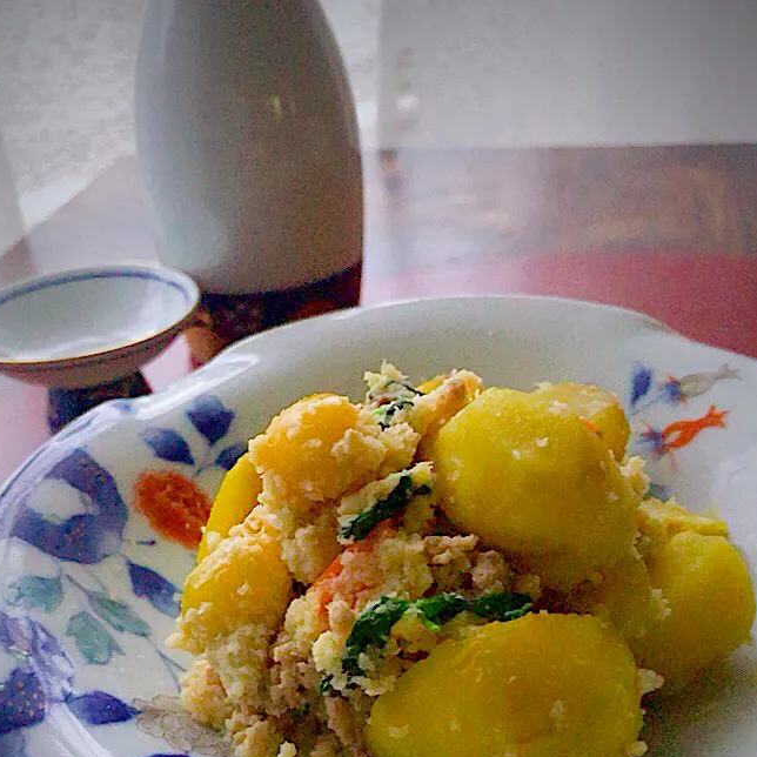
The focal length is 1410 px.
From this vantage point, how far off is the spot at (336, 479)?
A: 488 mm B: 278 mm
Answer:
B
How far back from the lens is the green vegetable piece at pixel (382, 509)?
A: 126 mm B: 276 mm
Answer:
B
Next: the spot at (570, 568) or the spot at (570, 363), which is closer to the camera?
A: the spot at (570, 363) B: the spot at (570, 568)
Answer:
B
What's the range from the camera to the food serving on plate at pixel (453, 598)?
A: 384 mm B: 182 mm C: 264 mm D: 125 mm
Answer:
C
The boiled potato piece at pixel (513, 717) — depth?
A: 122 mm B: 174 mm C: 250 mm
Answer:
C
